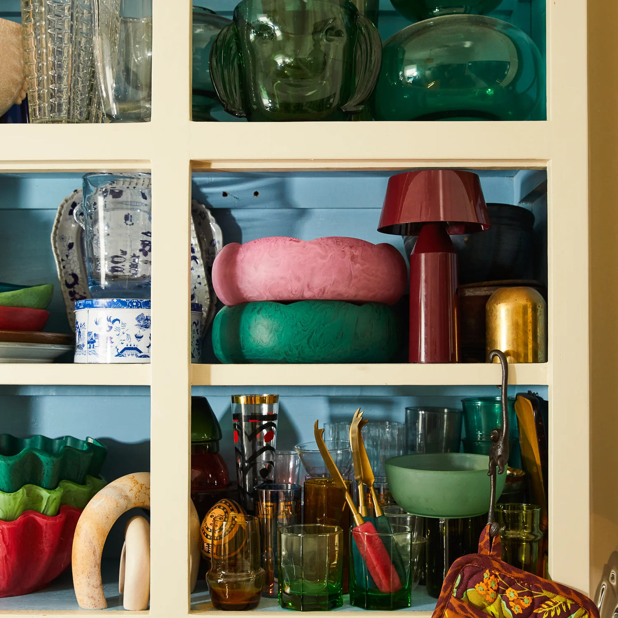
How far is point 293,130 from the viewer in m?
0.77

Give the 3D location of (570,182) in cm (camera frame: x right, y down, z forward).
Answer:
(32, -16, 76)

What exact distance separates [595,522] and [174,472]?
67cm

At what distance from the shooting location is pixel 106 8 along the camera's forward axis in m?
0.82

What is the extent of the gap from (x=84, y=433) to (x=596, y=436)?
85 cm

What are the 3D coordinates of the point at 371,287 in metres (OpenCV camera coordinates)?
(0.08, -0.03, 0.83)

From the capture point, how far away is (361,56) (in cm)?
81

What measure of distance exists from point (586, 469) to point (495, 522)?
13cm

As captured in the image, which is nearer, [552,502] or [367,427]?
[552,502]

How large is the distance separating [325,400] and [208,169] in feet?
1.52

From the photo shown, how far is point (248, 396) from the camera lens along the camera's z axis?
0.92m

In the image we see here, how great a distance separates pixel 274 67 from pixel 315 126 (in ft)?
0.32

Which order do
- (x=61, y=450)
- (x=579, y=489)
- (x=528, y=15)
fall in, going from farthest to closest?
(x=528, y=15) → (x=61, y=450) → (x=579, y=489)

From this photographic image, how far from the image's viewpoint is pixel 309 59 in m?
0.79

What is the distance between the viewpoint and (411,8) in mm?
896

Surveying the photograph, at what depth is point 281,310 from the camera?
82 centimetres

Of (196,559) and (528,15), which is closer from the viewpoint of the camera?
(196,559)

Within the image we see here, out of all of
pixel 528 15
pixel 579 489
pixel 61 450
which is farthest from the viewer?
pixel 528 15

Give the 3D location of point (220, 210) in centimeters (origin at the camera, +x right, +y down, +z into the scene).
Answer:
(-16, -17, 108)

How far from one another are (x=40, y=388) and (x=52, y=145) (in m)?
0.47

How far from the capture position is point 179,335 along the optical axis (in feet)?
2.49

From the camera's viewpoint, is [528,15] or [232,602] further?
[528,15]

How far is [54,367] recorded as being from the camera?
2.56ft
